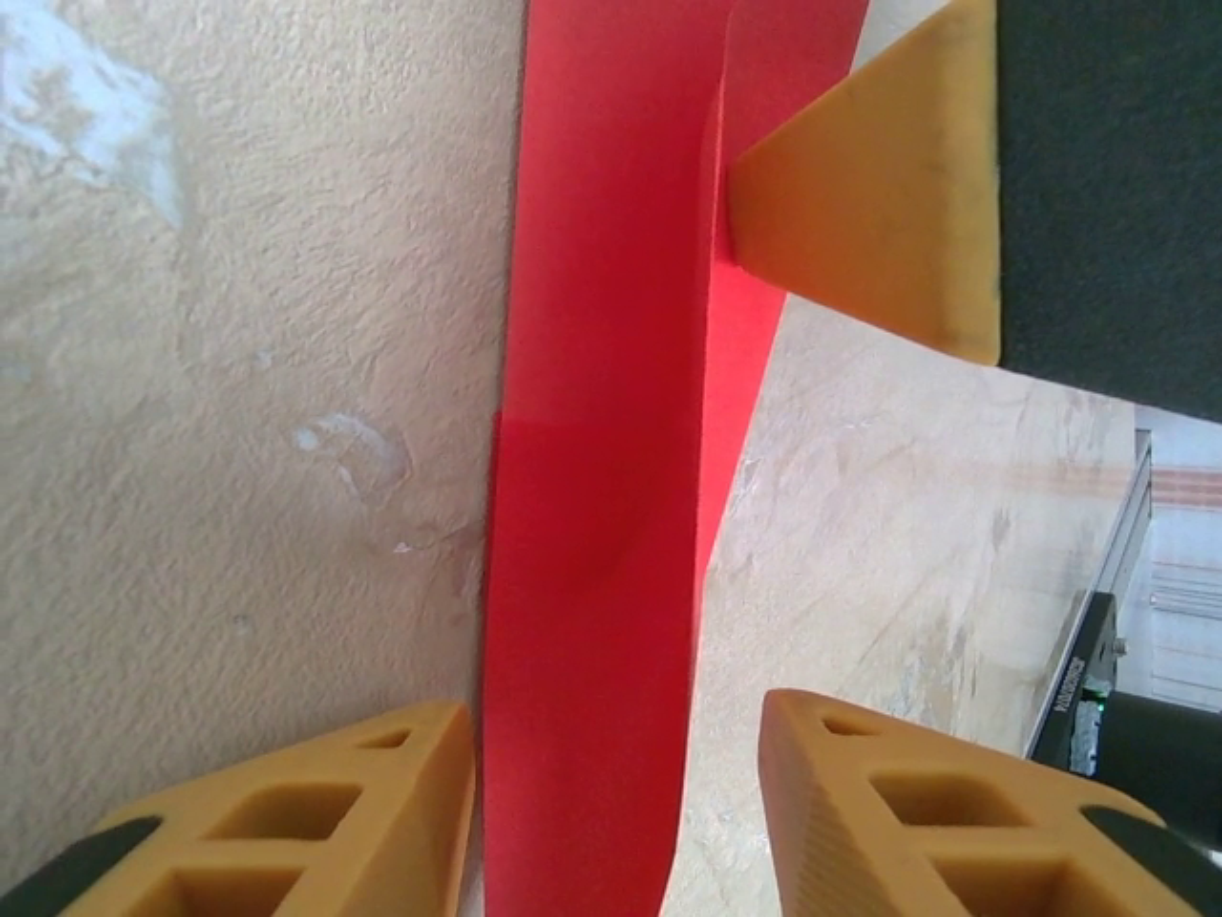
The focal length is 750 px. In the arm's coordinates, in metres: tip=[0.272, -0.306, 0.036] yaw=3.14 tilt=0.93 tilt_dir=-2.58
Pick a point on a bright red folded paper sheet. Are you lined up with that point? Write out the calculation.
Bright red folded paper sheet: at (594, 480)
Going straight down, the gripper lands at: (554, 706)
Offset right in the picture ≈ 0.005 m
Offset up in the picture ≈ 0.031 m
Picture right, in the arm's axes = (cos(yaw), sin(yaw)) = (cos(3.14), sin(3.14)) = (-1.000, 0.002)
Picture up, in the arm's axes = (-sin(yaw), cos(yaw)) = (-0.002, -1.000)
Move = offset right × picture right + offset up × picture up = 0.005 × (-1.000, 0.002) + 0.031 × (-0.002, -1.000) = (-0.005, -0.031) m
Goal = tip + move = (0.272, -0.306) + (-0.005, -0.031) = (0.267, -0.337) m
Length of the move = √((-0.005)² + (-0.031)²) = 0.031 m
Lined up (within 0.02 m)? 0.031 ≥ 0.02, so no
